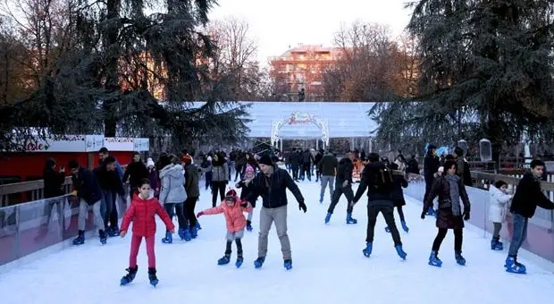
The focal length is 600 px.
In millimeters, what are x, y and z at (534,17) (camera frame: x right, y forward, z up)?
(8627, 20062, 4500)

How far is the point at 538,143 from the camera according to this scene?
67.1 feet

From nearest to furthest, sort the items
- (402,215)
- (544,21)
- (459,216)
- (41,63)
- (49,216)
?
1. (459,216)
2. (49,216)
3. (402,215)
4. (544,21)
5. (41,63)

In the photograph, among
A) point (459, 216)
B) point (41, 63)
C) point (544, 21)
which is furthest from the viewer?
point (41, 63)

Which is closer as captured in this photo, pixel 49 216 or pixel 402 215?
pixel 49 216

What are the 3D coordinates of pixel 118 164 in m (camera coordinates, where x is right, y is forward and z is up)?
(-2.93, 11.07, -0.24)

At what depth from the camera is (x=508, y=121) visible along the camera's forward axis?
20312mm

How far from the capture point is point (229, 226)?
7395 mm

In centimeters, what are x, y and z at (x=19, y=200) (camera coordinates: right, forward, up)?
(-457, 1062, -86)

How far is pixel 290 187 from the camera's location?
7.07m

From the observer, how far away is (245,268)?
7.20 metres

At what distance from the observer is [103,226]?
9.53 meters

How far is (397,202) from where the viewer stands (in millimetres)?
10352

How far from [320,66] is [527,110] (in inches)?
2255

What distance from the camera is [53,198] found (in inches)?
337

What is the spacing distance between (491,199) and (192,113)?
14342 millimetres

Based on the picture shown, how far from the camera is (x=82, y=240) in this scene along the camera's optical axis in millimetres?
9391

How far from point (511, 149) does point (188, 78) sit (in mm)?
12371

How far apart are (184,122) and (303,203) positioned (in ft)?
49.3

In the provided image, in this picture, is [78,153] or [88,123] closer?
[88,123]

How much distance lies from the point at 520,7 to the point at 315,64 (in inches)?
2318

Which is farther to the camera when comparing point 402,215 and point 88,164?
point 88,164

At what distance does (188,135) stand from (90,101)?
1044 cm
